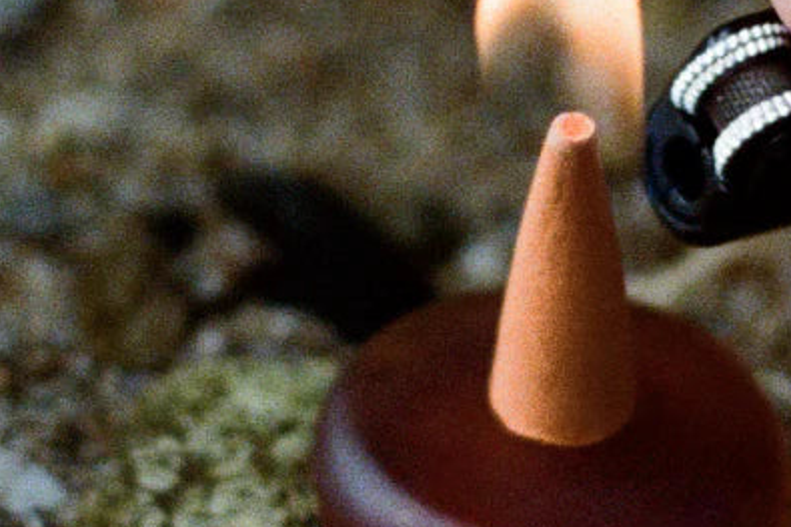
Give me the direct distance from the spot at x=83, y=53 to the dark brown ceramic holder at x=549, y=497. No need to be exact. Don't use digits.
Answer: nine centimetres
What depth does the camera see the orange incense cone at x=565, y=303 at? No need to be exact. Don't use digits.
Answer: twenty-four centimetres
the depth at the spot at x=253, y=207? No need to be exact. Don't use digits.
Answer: thirty centimetres
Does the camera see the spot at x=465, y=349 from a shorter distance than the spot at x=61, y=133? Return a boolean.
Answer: true
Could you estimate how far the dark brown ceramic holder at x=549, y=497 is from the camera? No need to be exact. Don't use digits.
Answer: twenty-four centimetres
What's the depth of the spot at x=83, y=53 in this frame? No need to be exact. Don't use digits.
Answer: thirty-one centimetres
